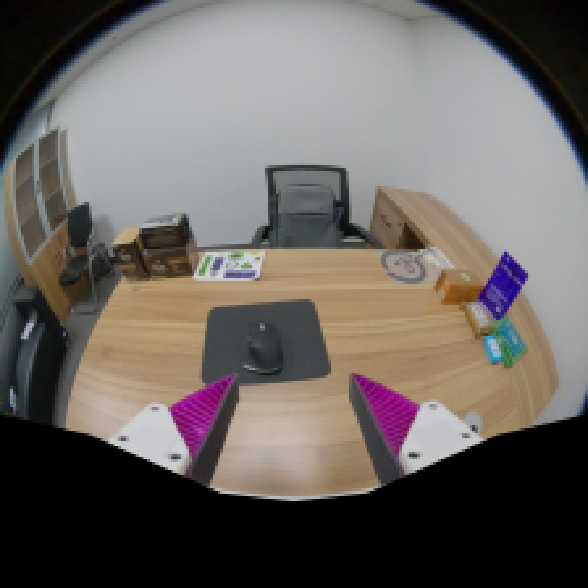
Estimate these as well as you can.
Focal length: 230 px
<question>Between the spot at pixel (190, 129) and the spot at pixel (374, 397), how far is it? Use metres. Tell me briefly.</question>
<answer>Just about 1.83 m.</answer>
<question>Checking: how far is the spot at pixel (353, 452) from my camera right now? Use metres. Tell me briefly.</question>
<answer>About 0.31 m from the camera.</answer>
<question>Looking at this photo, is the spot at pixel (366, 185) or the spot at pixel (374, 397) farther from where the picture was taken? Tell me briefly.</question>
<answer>The spot at pixel (366, 185) sits farther back.</answer>
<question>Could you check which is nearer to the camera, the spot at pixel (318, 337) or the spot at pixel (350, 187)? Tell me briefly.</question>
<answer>The spot at pixel (318, 337) is nearer.</answer>
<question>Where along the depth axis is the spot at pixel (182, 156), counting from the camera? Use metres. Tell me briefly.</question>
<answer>It's about 1.35 m away.</answer>
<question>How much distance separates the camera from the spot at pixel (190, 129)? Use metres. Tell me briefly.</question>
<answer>Maybe 1.21 m.</answer>
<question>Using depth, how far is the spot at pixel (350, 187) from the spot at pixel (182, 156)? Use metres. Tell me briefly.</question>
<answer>~1.33 m</answer>
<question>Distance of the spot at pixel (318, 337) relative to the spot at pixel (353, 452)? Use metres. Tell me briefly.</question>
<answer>Approximately 0.26 m.</answer>
